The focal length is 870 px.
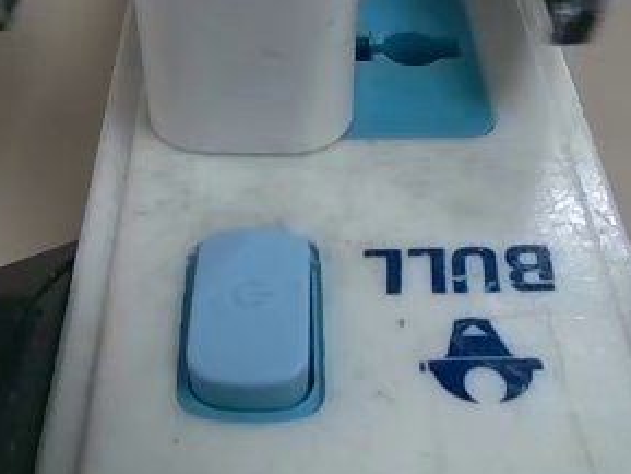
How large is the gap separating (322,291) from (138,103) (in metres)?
0.036

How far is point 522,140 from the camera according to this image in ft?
0.330

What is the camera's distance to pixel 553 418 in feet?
0.254

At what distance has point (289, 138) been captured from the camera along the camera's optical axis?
9.6 cm

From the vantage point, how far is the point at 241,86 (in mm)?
91

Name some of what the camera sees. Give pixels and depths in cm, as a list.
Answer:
- power strip [518,405]: 7.8 cm
- blue switch [252,320]: 7.9 cm

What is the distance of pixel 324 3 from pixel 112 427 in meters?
0.046

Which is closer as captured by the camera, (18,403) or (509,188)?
(18,403)

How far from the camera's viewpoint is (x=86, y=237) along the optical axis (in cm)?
9.1

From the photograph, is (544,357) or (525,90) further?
(525,90)

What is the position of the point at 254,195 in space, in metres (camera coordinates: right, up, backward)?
(-0.007, 0.005, -0.094)

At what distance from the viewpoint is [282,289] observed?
8.1 cm

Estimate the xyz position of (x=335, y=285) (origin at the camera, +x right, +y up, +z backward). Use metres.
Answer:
(0.002, -0.005, -0.086)

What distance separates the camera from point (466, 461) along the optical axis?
0.245ft

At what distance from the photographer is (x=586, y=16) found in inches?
3.46

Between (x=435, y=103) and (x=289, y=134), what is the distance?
0.78 inches
